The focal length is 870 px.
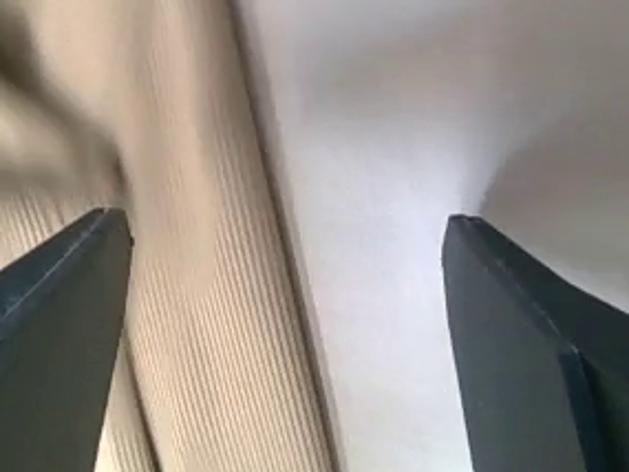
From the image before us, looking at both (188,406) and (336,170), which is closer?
(336,170)

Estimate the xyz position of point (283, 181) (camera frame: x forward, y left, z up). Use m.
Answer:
(0.177, 0.006, 0.011)

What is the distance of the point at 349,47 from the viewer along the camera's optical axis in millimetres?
153

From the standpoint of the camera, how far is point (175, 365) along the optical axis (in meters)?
0.211

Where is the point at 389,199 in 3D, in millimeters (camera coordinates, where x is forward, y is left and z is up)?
(165, -14, 7)

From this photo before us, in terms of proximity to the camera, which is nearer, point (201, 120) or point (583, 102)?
point (583, 102)

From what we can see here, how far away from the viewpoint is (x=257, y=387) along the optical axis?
0.201m

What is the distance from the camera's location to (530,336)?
0.313 feet

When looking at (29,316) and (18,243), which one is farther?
(18,243)

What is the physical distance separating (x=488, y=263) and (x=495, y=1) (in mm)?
45

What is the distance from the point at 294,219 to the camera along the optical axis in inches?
7.06

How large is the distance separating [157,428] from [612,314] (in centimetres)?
15.2

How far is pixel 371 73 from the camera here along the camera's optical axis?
6.05 inches

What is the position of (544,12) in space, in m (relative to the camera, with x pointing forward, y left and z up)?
(0.132, -0.036, 0.035)

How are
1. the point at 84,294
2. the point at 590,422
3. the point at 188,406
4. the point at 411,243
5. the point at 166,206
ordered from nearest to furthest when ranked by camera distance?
the point at 590,422 < the point at 84,294 < the point at 411,243 < the point at 166,206 < the point at 188,406

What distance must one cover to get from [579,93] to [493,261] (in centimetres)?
3.6

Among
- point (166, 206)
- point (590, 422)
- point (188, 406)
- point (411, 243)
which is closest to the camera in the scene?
point (590, 422)

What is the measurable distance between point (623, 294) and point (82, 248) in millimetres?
89

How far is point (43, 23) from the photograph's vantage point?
0.187m

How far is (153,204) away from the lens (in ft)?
0.638

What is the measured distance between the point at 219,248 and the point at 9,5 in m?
0.074

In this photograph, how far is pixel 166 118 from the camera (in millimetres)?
180

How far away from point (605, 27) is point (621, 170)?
24 mm
